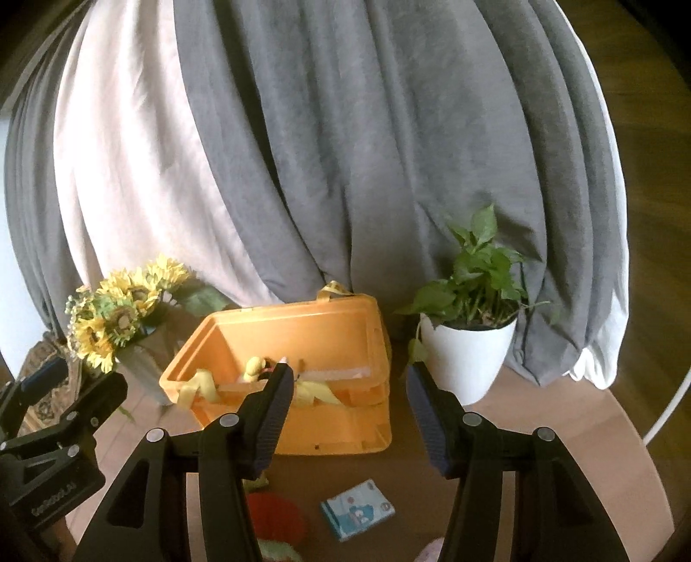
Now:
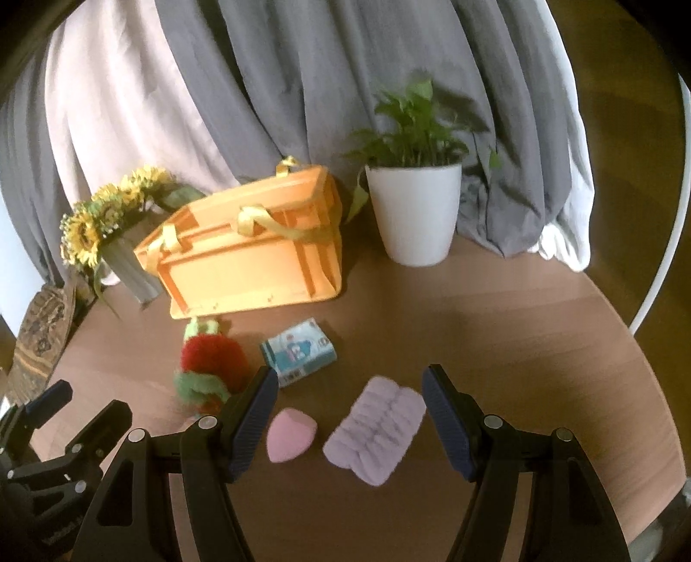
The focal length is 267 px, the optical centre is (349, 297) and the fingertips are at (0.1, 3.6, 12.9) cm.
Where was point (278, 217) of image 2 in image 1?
[341, 396]
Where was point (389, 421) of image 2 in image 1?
out of view
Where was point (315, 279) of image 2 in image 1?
[367, 434]
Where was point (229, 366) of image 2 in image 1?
[294, 531]
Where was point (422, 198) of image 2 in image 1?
[478, 354]
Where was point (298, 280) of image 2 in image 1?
[348, 435]
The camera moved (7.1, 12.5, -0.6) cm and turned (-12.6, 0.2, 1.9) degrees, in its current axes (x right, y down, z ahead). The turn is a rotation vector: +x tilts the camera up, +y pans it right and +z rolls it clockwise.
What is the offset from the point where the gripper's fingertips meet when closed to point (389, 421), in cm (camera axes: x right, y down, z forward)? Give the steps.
Match in image 1: out of view, so can't triangulate
Depth by eye ≈ 18.6 cm
Right of the camera ≈ 3.0 cm
Down from the camera ≈ 9.4 cm
From the fingertips = (right, down, depth) - fingertips = (3.0, 9.4, 18.6) - (0.1, 3.6, 12.9) = (2.9, 5.8, 5.7) cm
Between the fingers? no
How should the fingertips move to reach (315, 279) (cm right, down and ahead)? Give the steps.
Match in image 1: (367, 434)
Lens distortion: too large to triangulate
Depth by eye ≈ 34.5 cm
Right of the camera = (x - centre x) × depth / focal length = (315 - 349) × 34.5 / 267 = -4.4 cm
Down from the camera = (y - centre y) × depth / focal length = (279 - 297) × 34.5 / 267 = -2.3 cm
From the fingertips = (right, down, depth) - fingertips = (-4.4, -2.3, 34.5) - (0.1, 3.6, 12.9) = (-4.5, -5.9, 21.6) cm
Between the fingers? no
